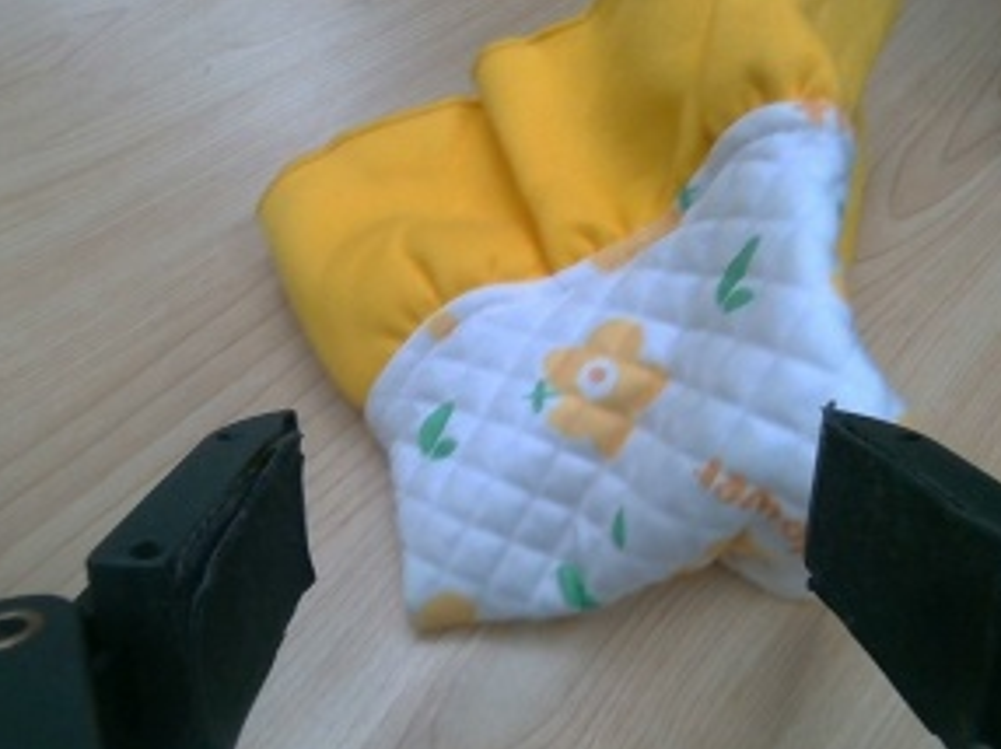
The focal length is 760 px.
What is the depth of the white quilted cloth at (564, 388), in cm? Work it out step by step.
Physical size ≈ 11.0 cm
Edge pixels: (373, 423), (856, 337)
Size in pixels = √((856 − 373)² + (423 − 337)²) = 491 px
Distance = focal length × physical size / size in pixels = 760 × 11.0 / 491 = 17.0 cm
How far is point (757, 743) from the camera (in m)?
0.17
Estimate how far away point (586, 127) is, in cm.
19.6
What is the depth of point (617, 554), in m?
0.16
